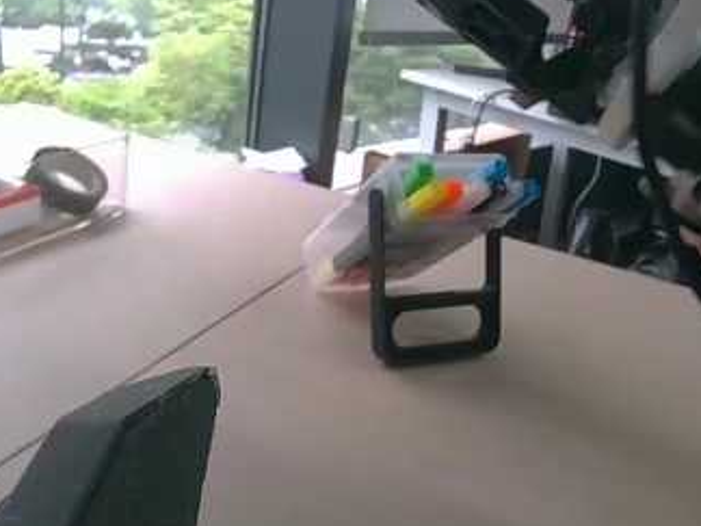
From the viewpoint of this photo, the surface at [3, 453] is 33.7 centimetres away.
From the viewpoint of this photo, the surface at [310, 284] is 53.0 centimetres away.
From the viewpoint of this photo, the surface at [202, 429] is 9.8 centimetres away.
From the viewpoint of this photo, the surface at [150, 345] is 44.0 centimetres away.
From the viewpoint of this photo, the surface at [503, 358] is 47.8 centimetres away.
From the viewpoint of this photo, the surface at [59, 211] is 56.1 centimetres away.
